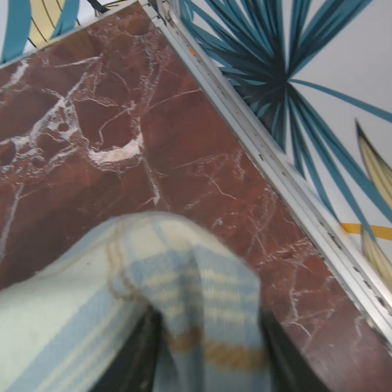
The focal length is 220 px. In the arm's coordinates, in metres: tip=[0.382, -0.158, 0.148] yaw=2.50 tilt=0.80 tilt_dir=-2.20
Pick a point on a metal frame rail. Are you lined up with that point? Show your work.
Metal frame rail: at (289, 177)
Going straight down, the gripper lands at: (209, 294)
Gap right in the image: about 0.110 m
Gap up in the image: about 0.137 m
Image right, in the arm's axes = (cos(yaw), sin(yaw)) = (cos(2.50), sin(2.50)) = (-0.801, 0.598)
Image up, in the arm's axes = (-sin(yaw), cos(yaw)) = (-0.598, -0.801)
Move = gap right * image right + gap up * image up = 0.110 * (-0.801, 0.598) + 0.137 * (-0.598, -0.801) = (-0.170, -0.044) m
Target = tip + move = (0.382, -0.158) + (-0.170, -0.044) = (0.212, -0.202) m
Distance to move = sqrt((-0.170)^2 + (-0.044)^2) = 0.176 m
Lined up (within 0.02 m)? 0.176 >= 0.02, so no
